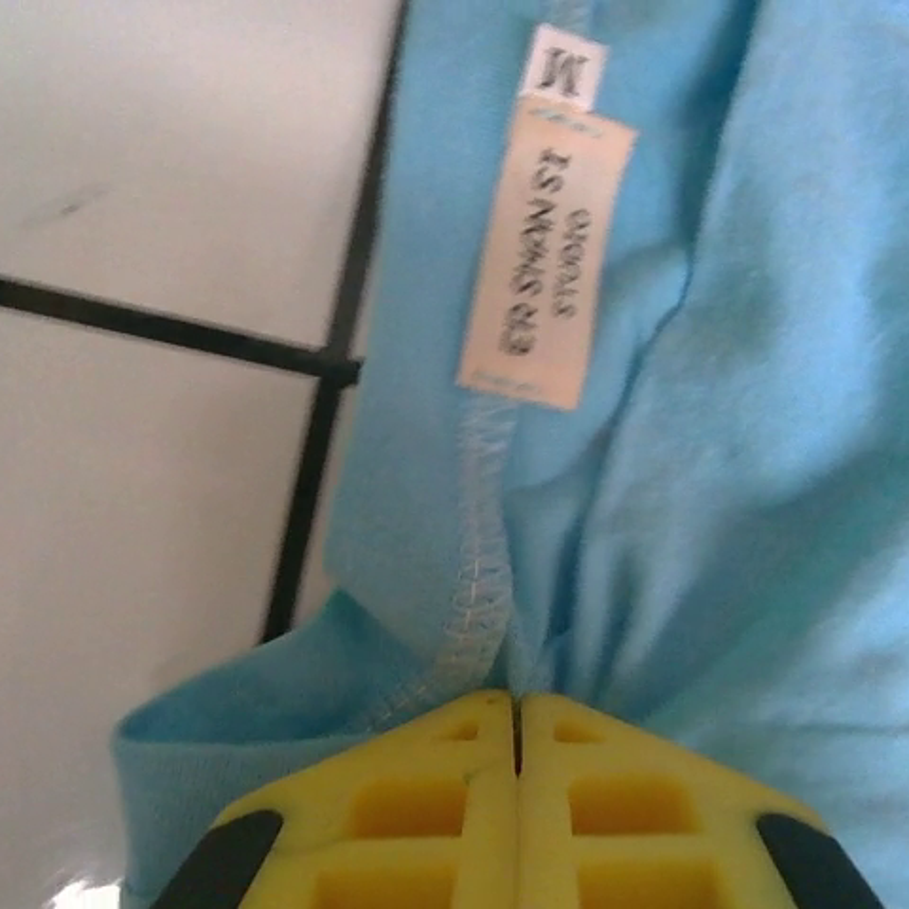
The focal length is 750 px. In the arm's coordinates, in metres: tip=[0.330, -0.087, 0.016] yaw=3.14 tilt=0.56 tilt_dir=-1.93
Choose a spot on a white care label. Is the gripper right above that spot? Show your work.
White care label: pixel (552, 249)
Spot straight below the gripper: (499, 716)
Gap right in the picture ~ 0.008 m
Gap up in the picture ~ 0.063 m
Picture right, in the arm's axes = (cos(yaw), sin(yaw)) = (cos(3.14), sin(3.14)) = (-1.000, 0.002)
Picture up, in the arm's axes = (-sin(yaw), cos(yaw)) = (-0.002, -1.000)
Move = gap right * picture right + gap up * picture up = 0.008 * (-1.000, 0.002) + 0.063 * (-0.002, -1.000) = (-0.008, -0.063) m
Target = tip + move = (0.330, -0.087) + (-0.008, -0.063) = (0.322, -0.150) m
Length of the move = sqrt((-0.008)**2 + (-0.063)**2) = 0.064 m
Lined up (within 0.02 m)? 0.064 >= 0.02, so no
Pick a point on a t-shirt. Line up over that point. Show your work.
T-shirt: pixel (807, 379)
Spot straight below the gripper: (499, 716)
Gap right in the picture ~ 0.046 m
Gap up in the picture ~ 0.046 m
Picture right, in the arm's axes = (cos(yaw), sin(yaw)) = (cos(3.14), sin(3.14)) = (-1.000, 0.002)
Picture up, in the arm's axes = (-sin(yaw), cos(yaw)) = (-0.002, -1.000)
Move = gap right * picture right + gap up * picture up = 0.046 * (-1.000, 0.002) + 0.046 * (-0.002, -1.000) = (-0.046, -0.046) m
Target = tip + move = (0.330, -0.087) + (-0.046, -0.046) = (0.284, -0.133) m
Length of the move = sqrt((-0.046)**2 + (-0.046)**2) = 0.065 m
Lined up before the move (within 0.02 m)? 0.065 >= 0.02, so no
